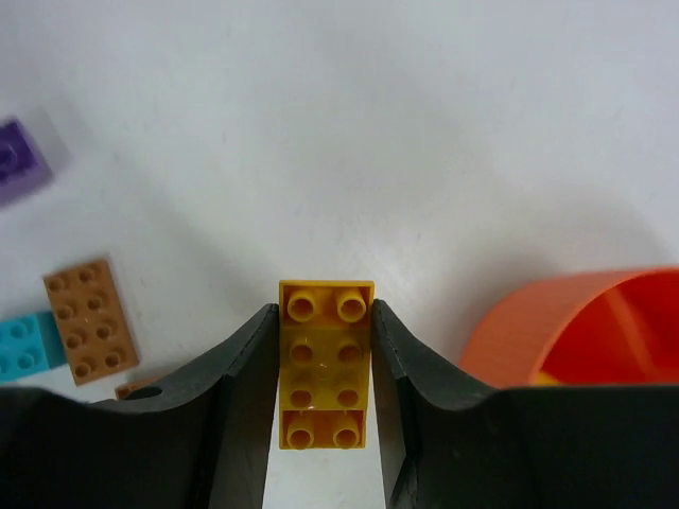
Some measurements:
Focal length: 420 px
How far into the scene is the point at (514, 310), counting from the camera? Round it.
9 inches
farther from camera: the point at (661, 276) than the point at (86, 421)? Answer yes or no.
yes
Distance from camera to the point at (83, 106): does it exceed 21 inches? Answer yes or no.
no
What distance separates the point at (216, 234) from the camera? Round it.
10 inches
